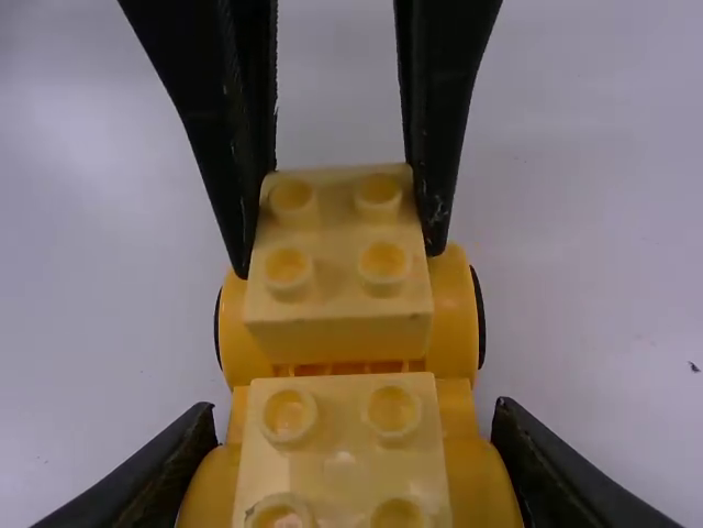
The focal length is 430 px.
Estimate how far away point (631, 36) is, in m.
0.199
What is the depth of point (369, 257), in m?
0.075
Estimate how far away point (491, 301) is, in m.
0.123
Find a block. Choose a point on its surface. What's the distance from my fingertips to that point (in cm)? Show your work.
Where the fingertips would meet: at (356, 427), depth: about 9.5 cm
Block: at (343, 450), depth: about 6.4 cm
Forward = object depth - fingertip depth = 6.4 - 9.5 = -3.1 cm
Right of the fingertips: about -0.2 cm
Down from the fingertips: about -0.8 cm
Distance = sqrt(forward^2 + right^2 + down^2) = sqrt((-3.1)^2 + (-0.2)^2 + (-0.8)^2) = 3.2 cm
